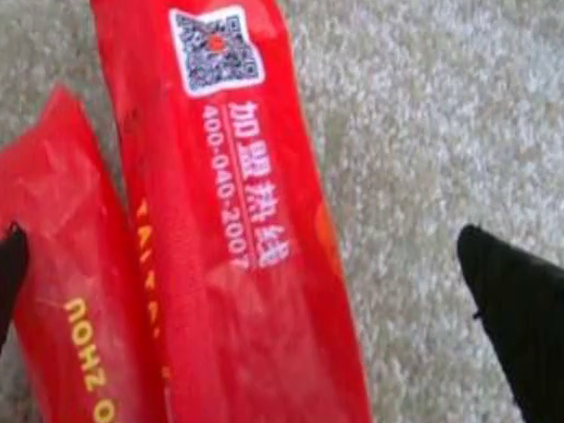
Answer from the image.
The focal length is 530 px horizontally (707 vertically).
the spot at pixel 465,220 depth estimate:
0.203 m
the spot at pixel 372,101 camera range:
0.210 m
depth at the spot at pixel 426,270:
0.186 m
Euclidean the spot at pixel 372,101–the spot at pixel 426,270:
0.054 m
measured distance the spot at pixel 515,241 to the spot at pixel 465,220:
0.020 m
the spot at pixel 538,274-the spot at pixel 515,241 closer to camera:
The spot at pixel 538,274
